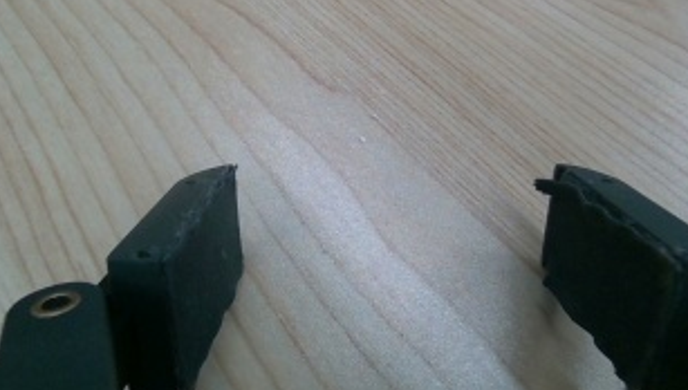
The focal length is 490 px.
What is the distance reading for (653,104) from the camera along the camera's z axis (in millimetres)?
125

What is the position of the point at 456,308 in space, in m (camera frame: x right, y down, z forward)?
(0.023, 0.023, 0.102)

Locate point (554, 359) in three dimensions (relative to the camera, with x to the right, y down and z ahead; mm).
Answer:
(42, 32, 97)

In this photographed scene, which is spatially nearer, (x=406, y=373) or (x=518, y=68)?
(x=406, y=373)

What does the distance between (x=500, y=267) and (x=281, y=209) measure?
0.166 ft

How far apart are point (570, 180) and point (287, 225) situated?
60mm

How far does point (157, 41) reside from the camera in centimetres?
13.8

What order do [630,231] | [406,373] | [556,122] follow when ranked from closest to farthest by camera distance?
[630,231] < [406,373] < [556,122]

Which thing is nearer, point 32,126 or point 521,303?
point 521,303

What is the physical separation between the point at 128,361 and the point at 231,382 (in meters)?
0.035

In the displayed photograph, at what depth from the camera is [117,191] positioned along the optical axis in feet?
0.382

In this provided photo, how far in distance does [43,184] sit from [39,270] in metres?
0.022

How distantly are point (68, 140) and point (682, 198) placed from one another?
0.150 metres

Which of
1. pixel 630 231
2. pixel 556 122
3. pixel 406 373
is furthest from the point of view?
pixel 556 122

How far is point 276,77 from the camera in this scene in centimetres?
13.2

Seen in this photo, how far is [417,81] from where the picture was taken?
0.425 ft

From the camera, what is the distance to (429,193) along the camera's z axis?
0.114m

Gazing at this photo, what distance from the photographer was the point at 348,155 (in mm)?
120

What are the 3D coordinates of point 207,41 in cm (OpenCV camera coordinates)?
(-3.9, -4.4, 13.8)

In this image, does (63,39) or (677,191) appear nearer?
(677,191)

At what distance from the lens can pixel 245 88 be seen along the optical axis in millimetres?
130

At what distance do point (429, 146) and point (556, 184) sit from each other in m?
0.039

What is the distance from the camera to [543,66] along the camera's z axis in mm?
131
